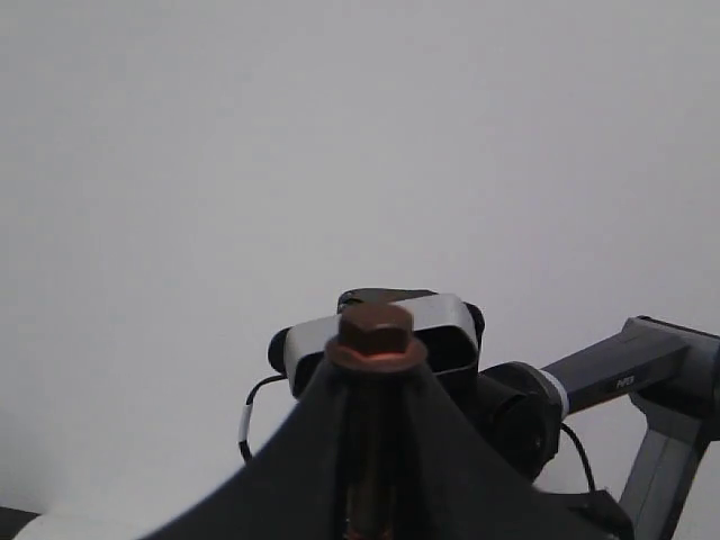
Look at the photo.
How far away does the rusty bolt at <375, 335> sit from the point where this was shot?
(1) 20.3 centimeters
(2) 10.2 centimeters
(2)
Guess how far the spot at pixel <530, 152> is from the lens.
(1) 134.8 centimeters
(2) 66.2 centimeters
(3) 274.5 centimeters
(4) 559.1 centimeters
(2)
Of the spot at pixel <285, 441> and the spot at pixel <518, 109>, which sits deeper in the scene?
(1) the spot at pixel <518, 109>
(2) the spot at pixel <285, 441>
(1)
